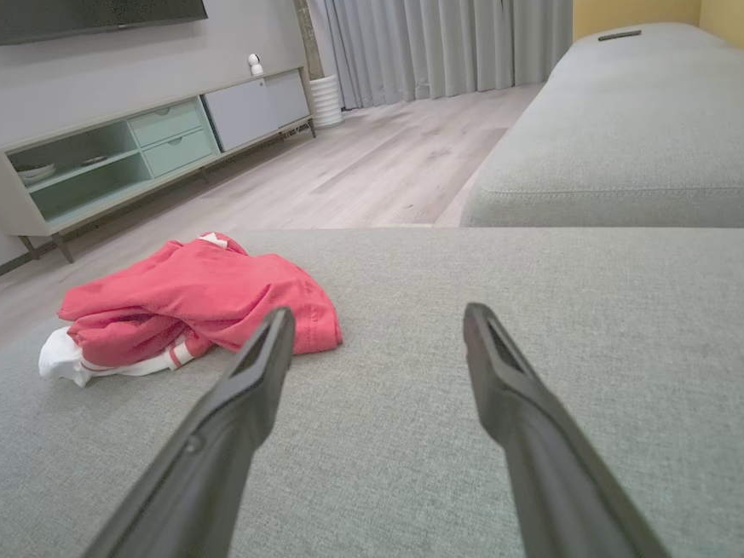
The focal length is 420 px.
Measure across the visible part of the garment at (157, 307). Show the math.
True span ≈ 20.9 cm
Edges: (64, 321), (318, 284)
Span in pixels = √((318 − 64)² + (321 − 284)²) = 257 px
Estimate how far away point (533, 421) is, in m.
0.075
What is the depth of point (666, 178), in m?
0.505
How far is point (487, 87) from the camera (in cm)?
345.8
